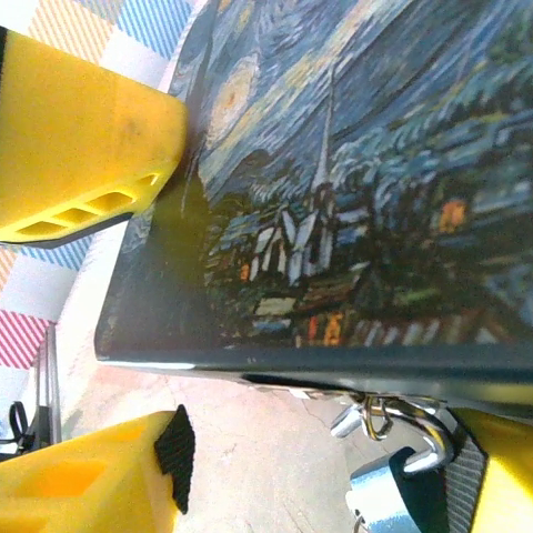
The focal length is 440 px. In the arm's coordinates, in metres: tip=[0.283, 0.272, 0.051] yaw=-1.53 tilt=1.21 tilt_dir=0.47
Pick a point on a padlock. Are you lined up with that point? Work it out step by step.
Padlock: at (422, 508)
Spot straight below the gripper: (425, 453)
Error right in the image ≈ 0.013 m
Error up in the image ≈ -0.015 m
Image right, in the arm's axes = (cos(yaw), sin(yaw)) = (cos(-1.53), sin(-1.53)) = (0.041, -0.999)
Image up, in the arm's axes = (-sin(yaw), cos(yaw)) = (0.999, 0.041)
Move = error right * image right + error up * image up = 0.013 * (0.041, -0.999) + (-0.015) * (0.999, 0.041) = (-0.014, -0.014) m
Target = tip + move = (0.283, 0.272) + (-0.014, -0.014) = (0.269, 0.258) m
Distance to move = sqrt((-0.014)^2 + (-0.014)^2) = 0.01980 m
Lined up (within 0.02 m)? 0.01980 < 0.02, so yes
